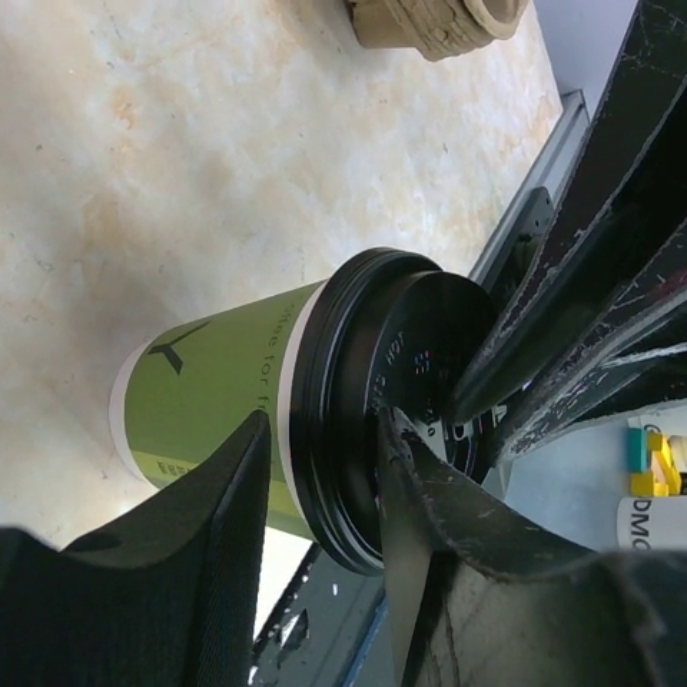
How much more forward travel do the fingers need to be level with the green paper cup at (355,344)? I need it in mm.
14 mm

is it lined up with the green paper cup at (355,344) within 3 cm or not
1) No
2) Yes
2) Yes

